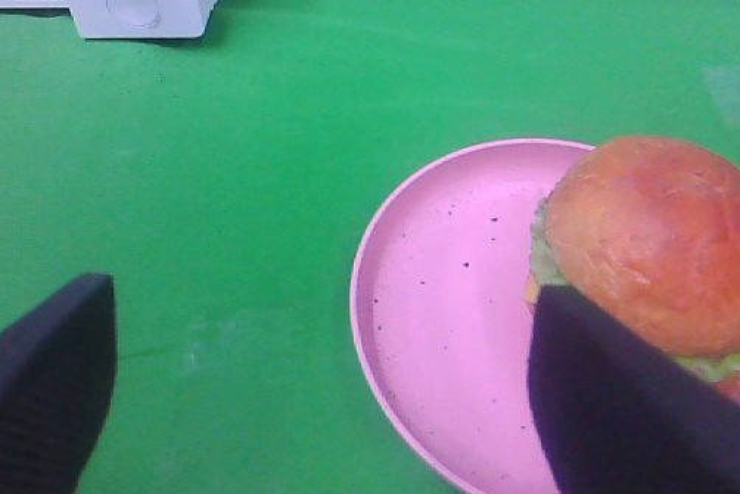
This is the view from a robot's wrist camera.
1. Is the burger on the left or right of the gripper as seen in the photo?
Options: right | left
right
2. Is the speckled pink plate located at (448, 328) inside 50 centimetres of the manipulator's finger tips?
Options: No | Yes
Yes
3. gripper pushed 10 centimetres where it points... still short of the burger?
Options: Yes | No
Yes
